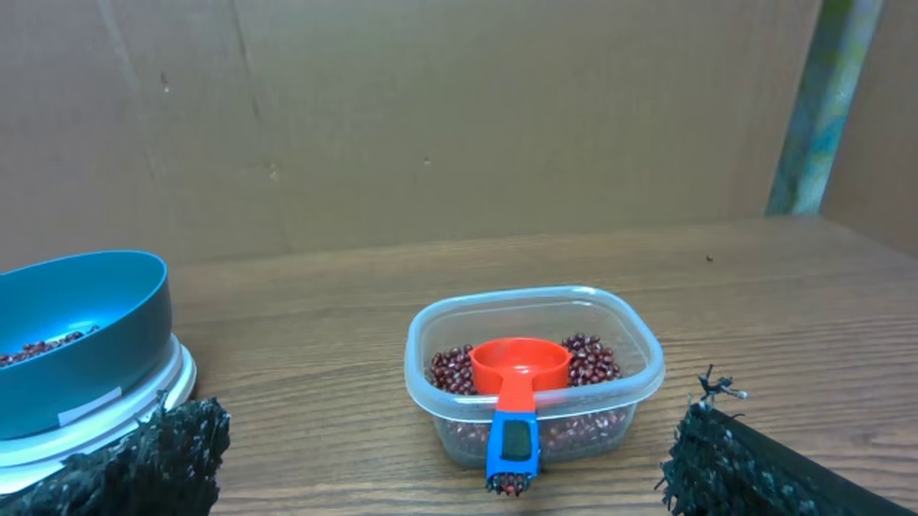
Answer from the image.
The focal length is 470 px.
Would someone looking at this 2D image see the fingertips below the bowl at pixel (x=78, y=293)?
yes
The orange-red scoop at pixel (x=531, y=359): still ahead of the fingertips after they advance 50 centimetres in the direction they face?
no
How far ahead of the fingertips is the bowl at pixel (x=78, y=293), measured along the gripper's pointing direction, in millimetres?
~272 millimetres
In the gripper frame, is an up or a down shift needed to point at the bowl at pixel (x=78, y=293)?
down
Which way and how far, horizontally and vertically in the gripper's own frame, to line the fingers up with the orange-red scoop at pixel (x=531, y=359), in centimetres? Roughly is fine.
right: 5 centimetres, then down: 13 centimetres
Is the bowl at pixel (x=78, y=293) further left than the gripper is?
yes
